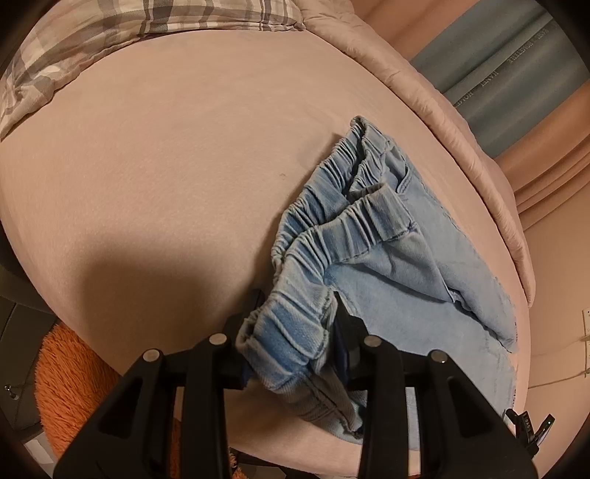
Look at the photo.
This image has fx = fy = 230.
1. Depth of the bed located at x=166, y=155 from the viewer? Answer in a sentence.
The bed located at x=166, y=155 lies at roughly 115 mm from the camera.
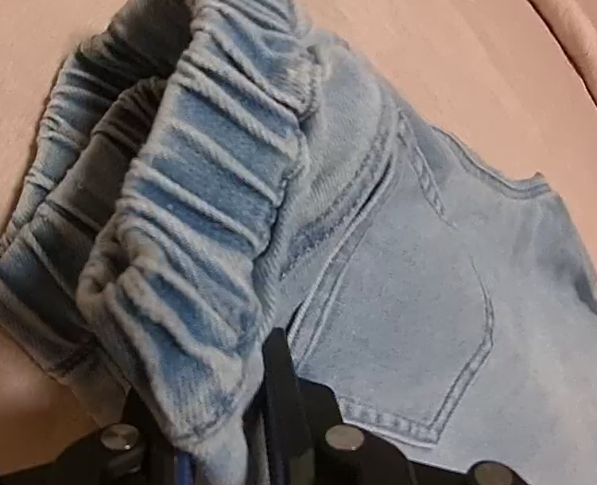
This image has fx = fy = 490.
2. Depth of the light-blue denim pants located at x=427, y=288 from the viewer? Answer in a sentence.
The light-blue denim pants located at x=427, y=288 lies at roughly 199 mm from the camera.
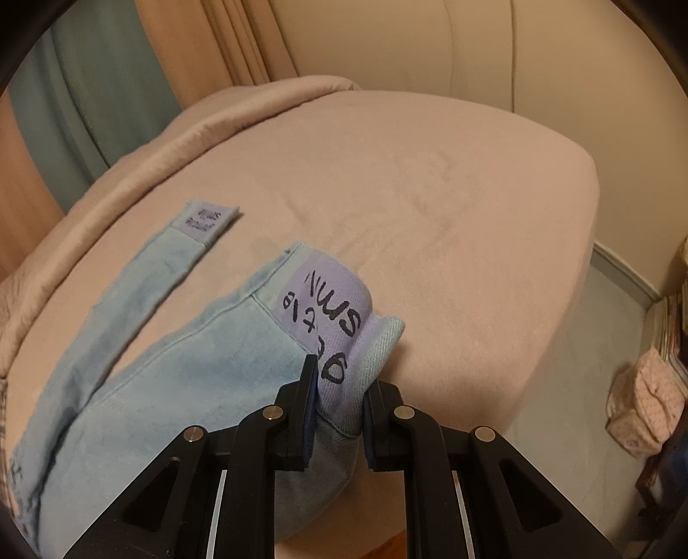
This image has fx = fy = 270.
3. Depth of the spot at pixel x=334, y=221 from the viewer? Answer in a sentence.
The spot at pixel x=334, y=221 lies at roughly 195 mm from the camera.
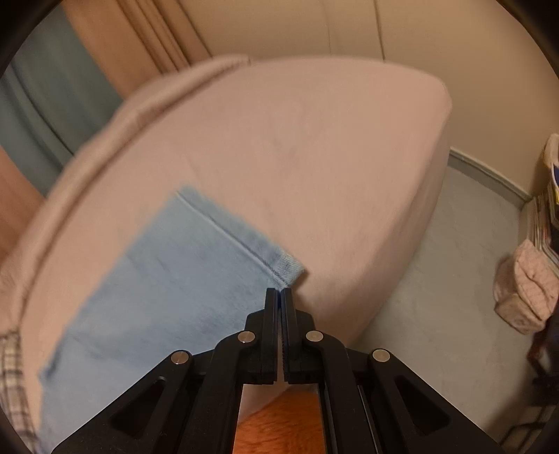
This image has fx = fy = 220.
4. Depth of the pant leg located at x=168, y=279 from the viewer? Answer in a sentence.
The pant leg located at x=168, y=279 lies at roughly 146 mm from the camera.
